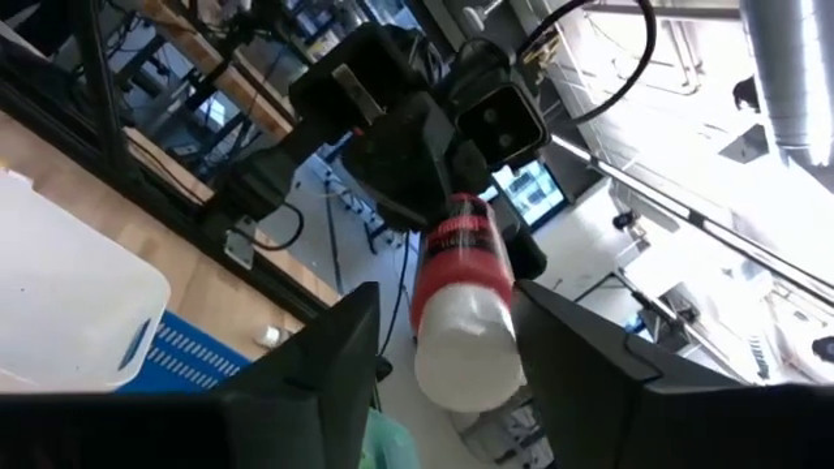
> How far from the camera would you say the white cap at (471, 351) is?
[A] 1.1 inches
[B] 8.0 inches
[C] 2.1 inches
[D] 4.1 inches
[D] 4.1 inches
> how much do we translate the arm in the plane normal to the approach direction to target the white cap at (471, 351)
Right by 0.1 inches, down by 0.3 inches.
